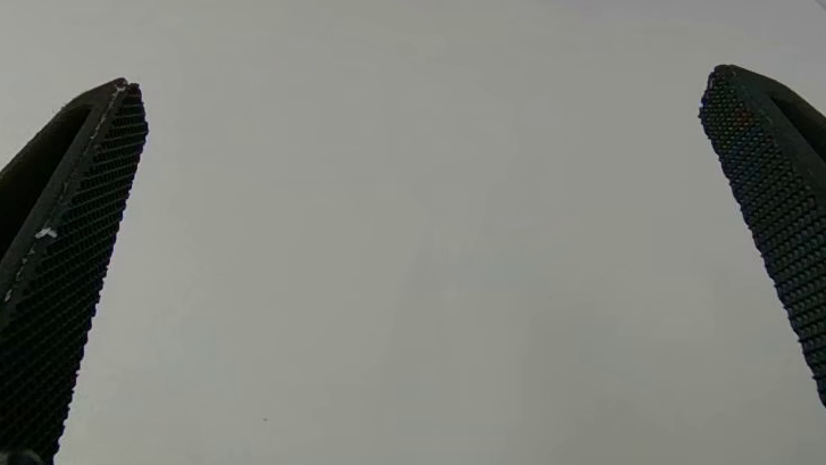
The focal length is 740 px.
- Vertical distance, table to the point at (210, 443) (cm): 0
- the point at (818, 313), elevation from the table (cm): 14
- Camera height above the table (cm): 21
